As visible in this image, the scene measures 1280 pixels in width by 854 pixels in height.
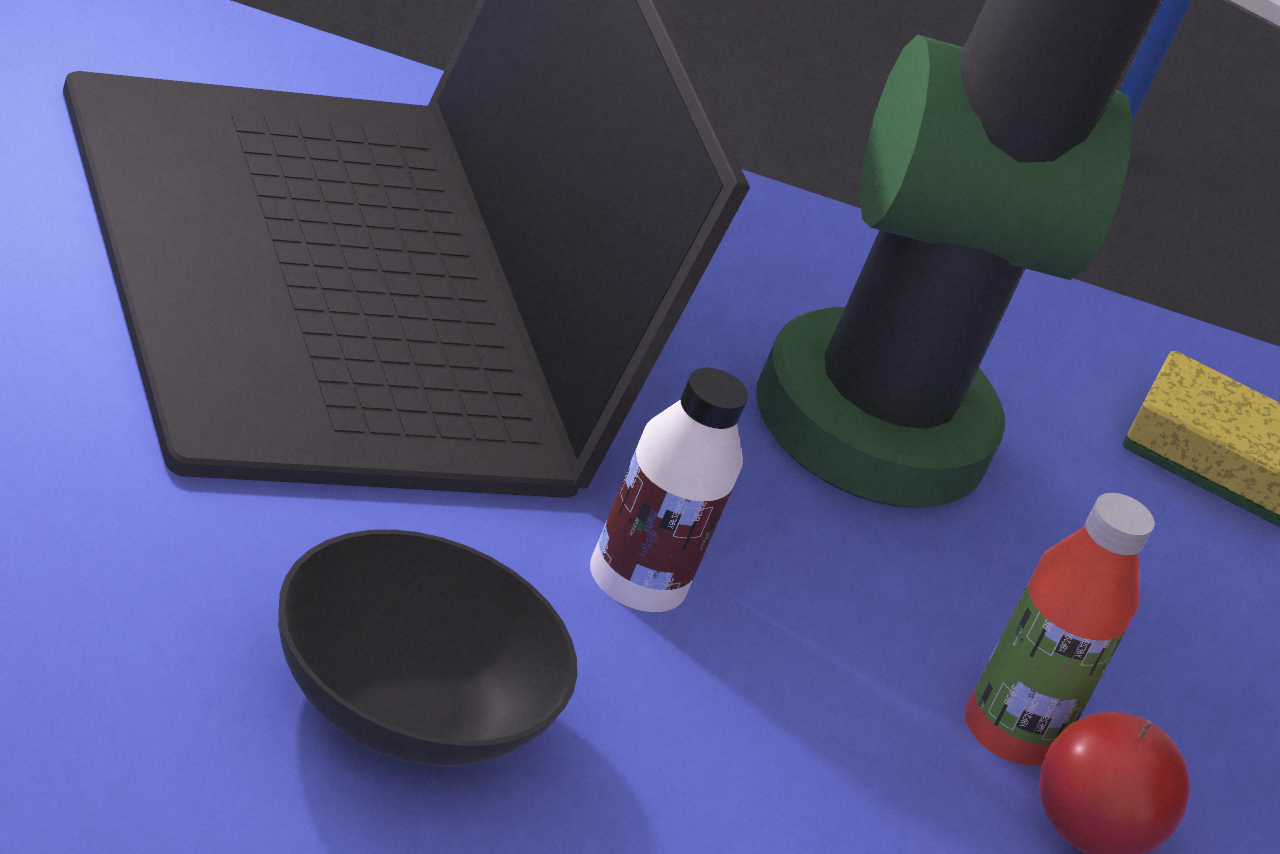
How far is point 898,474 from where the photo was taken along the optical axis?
6.471 ft

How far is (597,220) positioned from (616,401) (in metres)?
0.10

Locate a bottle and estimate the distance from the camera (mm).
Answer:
(672, 495), 1814 mm

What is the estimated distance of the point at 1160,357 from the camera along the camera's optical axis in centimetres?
218.6

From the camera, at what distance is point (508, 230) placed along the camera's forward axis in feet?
6.59

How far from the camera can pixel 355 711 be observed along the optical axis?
166.9cm

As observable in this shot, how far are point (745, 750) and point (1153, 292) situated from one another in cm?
216.9

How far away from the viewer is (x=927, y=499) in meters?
1.99

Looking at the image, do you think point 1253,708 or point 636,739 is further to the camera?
point 1253,708

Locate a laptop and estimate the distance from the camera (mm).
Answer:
(414,253), 2009 mm

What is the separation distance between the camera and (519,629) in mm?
1775

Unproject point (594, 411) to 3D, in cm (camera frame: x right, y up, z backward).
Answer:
(-2.3, 0.8, -189.2)

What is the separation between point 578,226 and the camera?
6.353 feet

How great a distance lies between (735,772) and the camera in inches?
70.36

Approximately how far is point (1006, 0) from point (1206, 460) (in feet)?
1.18

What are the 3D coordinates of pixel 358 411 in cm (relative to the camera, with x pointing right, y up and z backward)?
(-14.1, 0.8, -188.9)

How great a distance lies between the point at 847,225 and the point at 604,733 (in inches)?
19.90

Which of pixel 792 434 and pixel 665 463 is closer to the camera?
pixel 665 463

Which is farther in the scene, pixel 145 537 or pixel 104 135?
pixel 104 135
